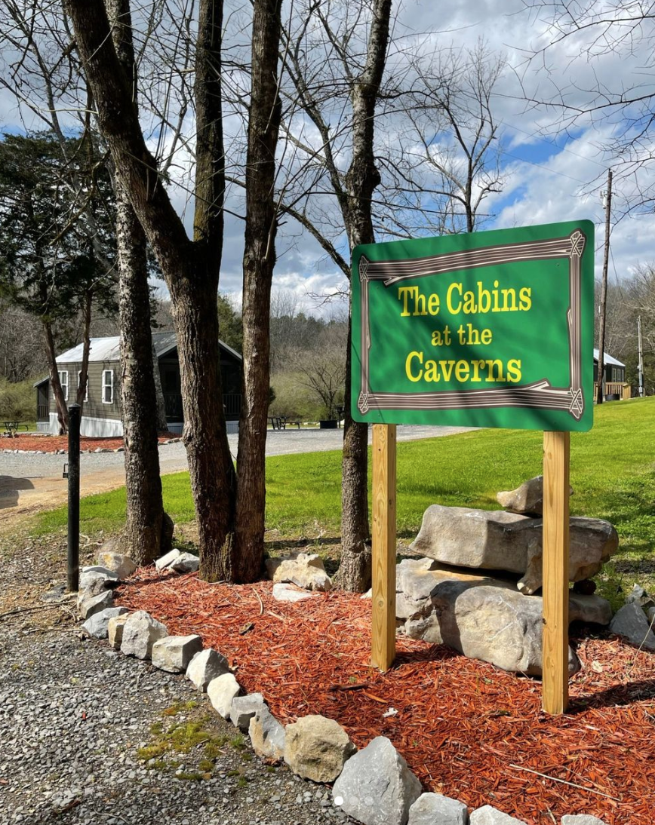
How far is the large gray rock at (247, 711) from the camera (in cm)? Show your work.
Opposite edges: (247, 694), (247, 731)
Actual size ≈ 18.7 cm
Apparent size = 731 - 694 = 37 px
Focal length ≈ 650 px
Distance = focal length · actual size / apparent size = 650 · 18.7 / 37 = 328.5 cm
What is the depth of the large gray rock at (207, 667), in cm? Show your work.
Opposite edges: (190, 682), (223, 655)
Actual size ≈ 24.0 cm
Apparent size = √((223 - 190)² + (682 - 655)²) = 43 px
Distance = focal length · actual size / apparent size = 650 · 24.0 / 43 = 362.8 cm
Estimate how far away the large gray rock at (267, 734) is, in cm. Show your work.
Opposite edges: (267, 707), (267, 760)
Actual size ≈ 25.5 cm
Apparent size = 760 - 707 = 53 px
Distance = focal length · actual size / apparent size = 650 · 25.5 / 53 = 312.7 cm
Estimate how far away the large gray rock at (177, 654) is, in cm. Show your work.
Opposite edges: (151, 649), (202, 649)
Actual size ≈ 30.7 cm
Apparent size = 202 - 151 = 51 px
Distance = focal length · actual size / apparent size = 650 · 30.7 / 51 = 391.3 cm
